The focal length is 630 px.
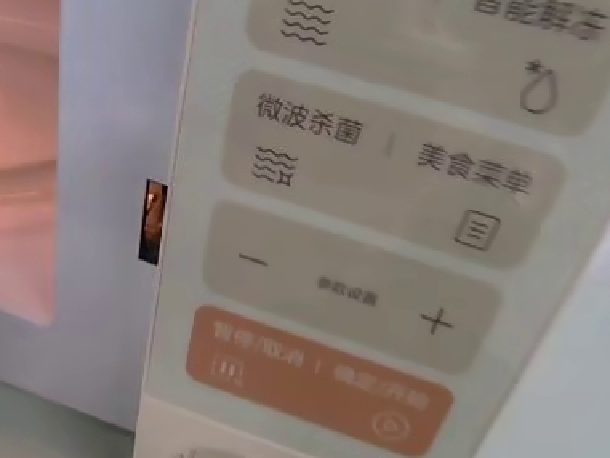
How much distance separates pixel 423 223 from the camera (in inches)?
4.61

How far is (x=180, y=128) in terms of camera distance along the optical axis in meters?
0.120

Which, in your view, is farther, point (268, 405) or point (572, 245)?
point (268, 405)

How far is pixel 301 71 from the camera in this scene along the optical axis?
110mm

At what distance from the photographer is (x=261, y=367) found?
0.461 ft

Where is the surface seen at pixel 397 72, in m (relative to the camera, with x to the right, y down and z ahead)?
(0.015, -0.026, 0.107)

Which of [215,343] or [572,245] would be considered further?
[215,343]

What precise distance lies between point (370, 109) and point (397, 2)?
0.058ft

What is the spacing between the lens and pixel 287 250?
12.6 centimetres

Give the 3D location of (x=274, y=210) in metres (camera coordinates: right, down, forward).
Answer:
(-0.006, -0.003, 0.123)

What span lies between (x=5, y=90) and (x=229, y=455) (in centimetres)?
25.5

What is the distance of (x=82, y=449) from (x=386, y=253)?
0.145 m

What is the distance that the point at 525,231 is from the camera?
0.374 ft

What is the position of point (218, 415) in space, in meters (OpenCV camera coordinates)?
(-0.021, 0.046, 0.151)

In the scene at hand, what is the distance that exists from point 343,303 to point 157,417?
63 mm

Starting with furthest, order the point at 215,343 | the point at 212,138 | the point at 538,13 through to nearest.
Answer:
the point at 215,343, the point at 212,138, the point at 538,13

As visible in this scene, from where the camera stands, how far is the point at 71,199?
0.452 ft

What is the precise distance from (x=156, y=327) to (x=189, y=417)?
0.027 metres

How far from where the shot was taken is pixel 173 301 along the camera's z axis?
0.453ft

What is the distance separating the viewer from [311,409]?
0.468 feet

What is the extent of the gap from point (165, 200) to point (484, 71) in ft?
0.216

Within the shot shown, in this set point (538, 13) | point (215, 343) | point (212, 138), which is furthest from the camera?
point (215, 343)
